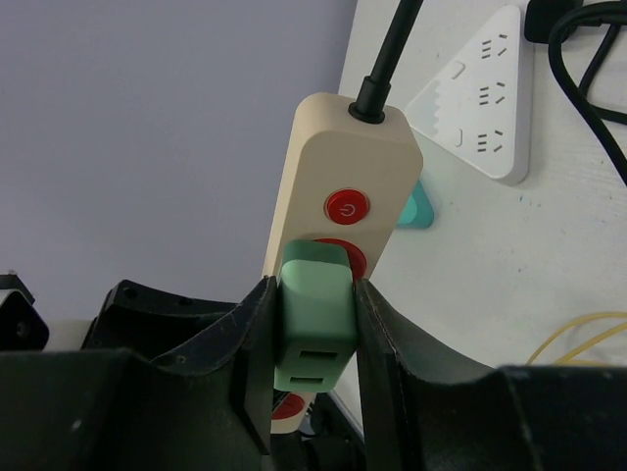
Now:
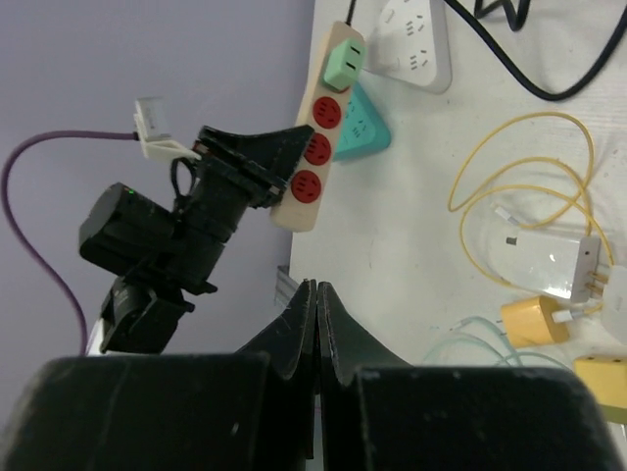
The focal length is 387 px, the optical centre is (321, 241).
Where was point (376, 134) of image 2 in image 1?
[417, 213]
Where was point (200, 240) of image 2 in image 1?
moved
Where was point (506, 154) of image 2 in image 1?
[602, 297]
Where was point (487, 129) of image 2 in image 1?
[575, 253]
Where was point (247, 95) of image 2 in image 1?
[262, 123]
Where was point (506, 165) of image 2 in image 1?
[599, 311]
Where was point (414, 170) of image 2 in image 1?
[461, 268]
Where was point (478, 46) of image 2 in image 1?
[577, 139]
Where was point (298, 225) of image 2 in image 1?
hidden
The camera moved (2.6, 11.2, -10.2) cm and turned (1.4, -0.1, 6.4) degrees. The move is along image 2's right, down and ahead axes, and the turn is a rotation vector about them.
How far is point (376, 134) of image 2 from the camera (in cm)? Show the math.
Same point in image 1: (417, 213)
Lens distortion: small
Corrected for the turn = (417, 213) rotated by (-1.4, 0.1, -6.4) degrees = (414, 212)
Disparity in y = 212 − 134 = 78 px
Pixels from centre = 212 − 241 = -29 px
Depth = (focal length × move down − pixels from centre × move ahead) ÷ disparity = (387 × 11.2 − (-29) × (-10.2)) ÷ 78 = (4334.4 − 295.8) ÷ 78 = 4038.6 ÷ 78 = 51.8 cm
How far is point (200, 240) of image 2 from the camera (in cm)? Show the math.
Same point in image 1: it moved, so can't triangulate
Estimated depth ≈ 36.2 cm
